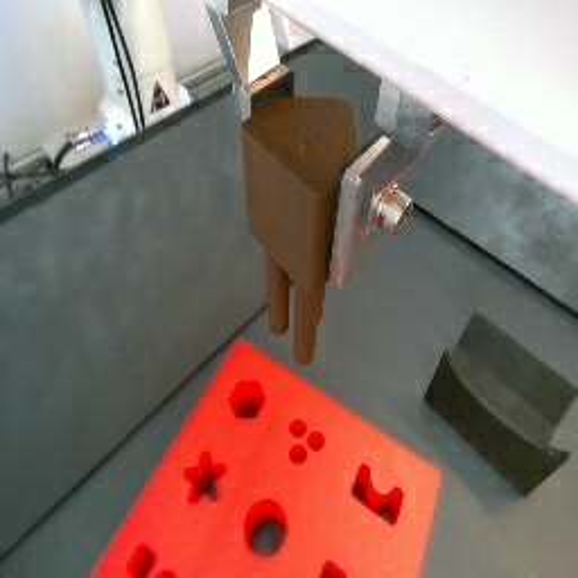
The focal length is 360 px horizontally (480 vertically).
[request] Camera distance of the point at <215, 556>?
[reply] 0.293 metres
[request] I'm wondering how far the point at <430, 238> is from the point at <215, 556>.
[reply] 0.455 metres
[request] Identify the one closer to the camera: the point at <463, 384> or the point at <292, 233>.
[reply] The point at <292, 233>
